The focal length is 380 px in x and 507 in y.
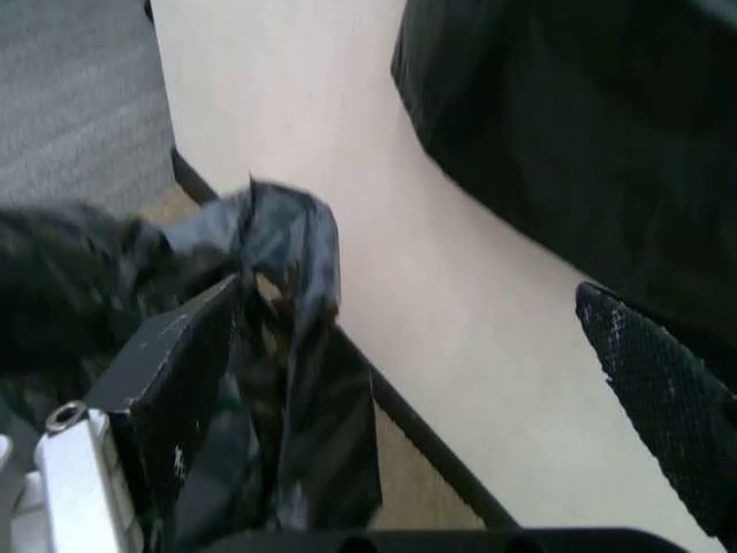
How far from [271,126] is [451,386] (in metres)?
0.334

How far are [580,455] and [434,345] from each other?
0.172m

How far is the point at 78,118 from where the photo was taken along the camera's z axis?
71.7 centimetres

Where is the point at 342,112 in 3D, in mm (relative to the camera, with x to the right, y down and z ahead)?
(-24, -128, 383)

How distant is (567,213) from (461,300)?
0.548 ft

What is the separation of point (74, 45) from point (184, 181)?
385mm

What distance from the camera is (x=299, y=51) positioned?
0.382 metres

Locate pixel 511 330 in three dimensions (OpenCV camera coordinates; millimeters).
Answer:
(142, 37, 362)

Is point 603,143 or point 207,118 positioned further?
point 207,118

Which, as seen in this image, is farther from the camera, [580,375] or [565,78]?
[580,375]

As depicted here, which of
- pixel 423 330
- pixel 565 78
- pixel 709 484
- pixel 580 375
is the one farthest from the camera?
pixel 423 330

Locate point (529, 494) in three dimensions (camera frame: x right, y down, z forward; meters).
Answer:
(0.202, 0.201, 0.459)

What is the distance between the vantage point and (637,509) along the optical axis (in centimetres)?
35.7

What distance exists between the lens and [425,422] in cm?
55.1

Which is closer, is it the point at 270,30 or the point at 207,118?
the point at 270,30

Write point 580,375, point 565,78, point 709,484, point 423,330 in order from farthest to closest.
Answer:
point 423,330, point 580,375, point 565,78, point 709,484

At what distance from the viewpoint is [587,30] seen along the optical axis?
18.8cm

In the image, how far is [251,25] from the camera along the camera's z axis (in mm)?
409

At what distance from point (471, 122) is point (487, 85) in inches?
0.77

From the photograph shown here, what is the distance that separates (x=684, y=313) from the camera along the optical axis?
0.225 metres

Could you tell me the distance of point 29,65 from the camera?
2.412 ft

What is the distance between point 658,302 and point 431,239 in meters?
0.194

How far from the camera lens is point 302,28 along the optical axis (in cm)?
36.6
